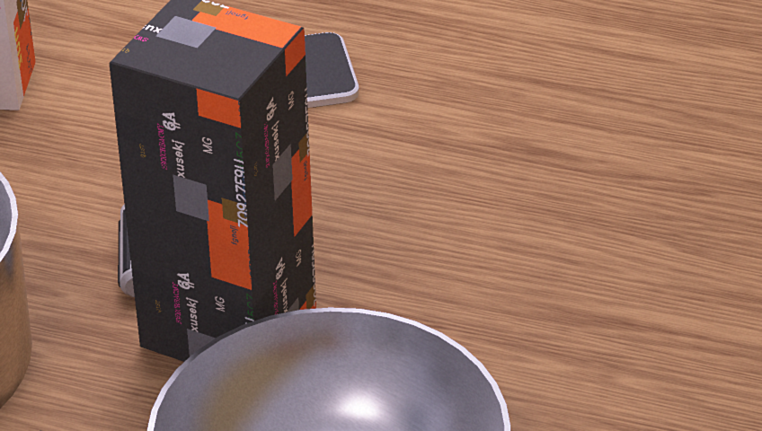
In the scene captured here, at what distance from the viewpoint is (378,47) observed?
61.51 inches

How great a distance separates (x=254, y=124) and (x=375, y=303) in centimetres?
19.4

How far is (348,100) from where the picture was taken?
151.3cm

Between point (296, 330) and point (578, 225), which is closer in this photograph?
point (296, 330)

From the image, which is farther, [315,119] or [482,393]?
[315,119]

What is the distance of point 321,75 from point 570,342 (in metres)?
0.29

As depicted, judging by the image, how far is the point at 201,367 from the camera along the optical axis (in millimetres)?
1259

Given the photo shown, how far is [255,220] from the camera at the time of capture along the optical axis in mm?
1247

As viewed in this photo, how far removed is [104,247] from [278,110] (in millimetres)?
220

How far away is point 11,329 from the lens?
1291 millimetres

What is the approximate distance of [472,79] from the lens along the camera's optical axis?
1.53m

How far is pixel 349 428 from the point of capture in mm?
1281

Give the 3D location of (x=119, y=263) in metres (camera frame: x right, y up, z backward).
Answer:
(-0.152, -0.028, -1.378)

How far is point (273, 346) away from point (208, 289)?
0.153 feet

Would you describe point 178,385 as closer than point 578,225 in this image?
Yes

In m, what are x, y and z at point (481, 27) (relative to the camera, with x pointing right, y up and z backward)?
(0.067, 0.125, -1.578)

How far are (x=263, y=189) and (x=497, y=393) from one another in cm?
16.3

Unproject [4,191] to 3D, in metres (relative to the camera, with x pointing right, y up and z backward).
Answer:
(-0.208, 0.013, -1.307)

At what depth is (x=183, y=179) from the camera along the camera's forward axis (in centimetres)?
124.1

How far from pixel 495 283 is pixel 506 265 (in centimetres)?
1.7

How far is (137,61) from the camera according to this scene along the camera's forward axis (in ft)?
3.98
